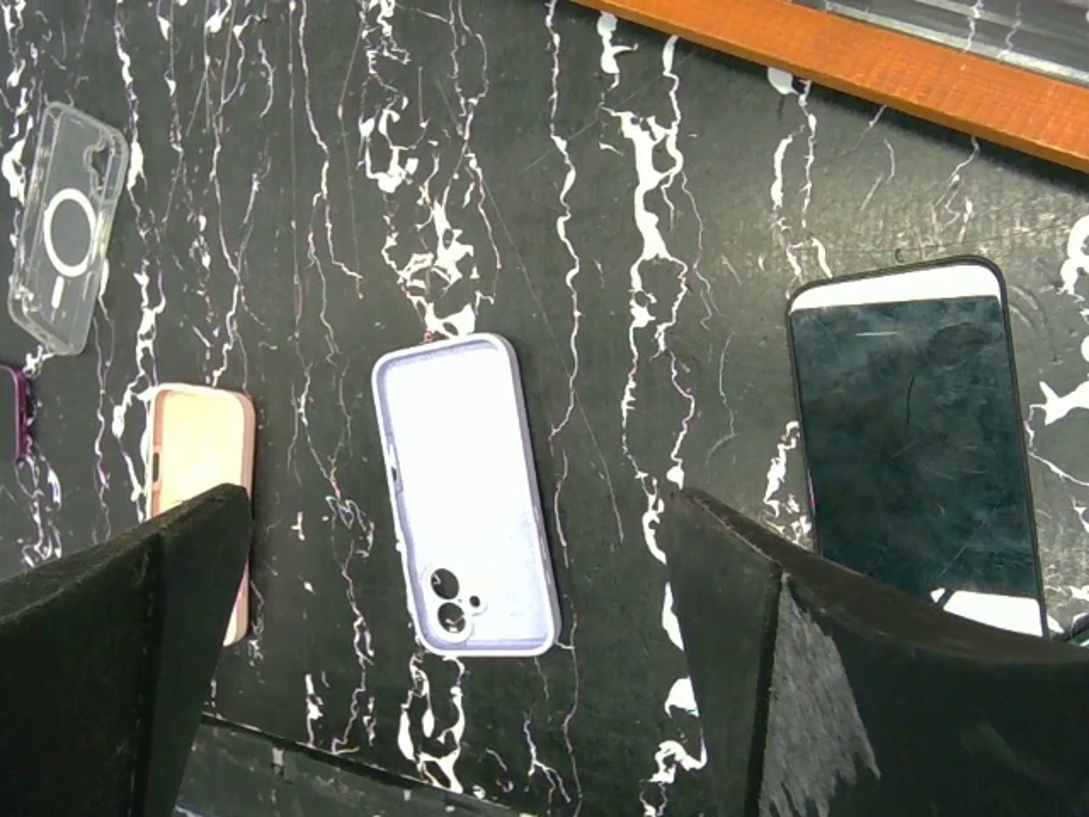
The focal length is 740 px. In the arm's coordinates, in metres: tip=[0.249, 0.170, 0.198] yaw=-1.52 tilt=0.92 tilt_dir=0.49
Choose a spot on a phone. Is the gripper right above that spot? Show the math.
Phone: at (914, 443)
Spot straight below the gripper: (682, 430)
Gap right in the picture ≈ 0.086 m
Gap up in the picture ≈ -0.001 m
Picture right, in the arm's axes = (cos(yaw), sin(yaw)) = (cos(-1.52), sin(-1.52)) = (0.051, -0.999)
Picture up, in the arm's axes = (-sin(yaw), cos(yaw)) = (0.999, 0.051)
Move = gap right × picture right + gap up × picture up = 0.086 × (0.051, -0.999) + (-0.001) × (0.999, 0.051) = (0.003, -0.086) m
Goal = tip + move = (0.249, 0.170) + (0.003, -0.086) = (0.252, 0.084) m
Length of the move = √(0.003² + (-0.086)²) = 0.086 m
Lined up (within 0.02 m)? 0.086 ≥ 0.02, so no
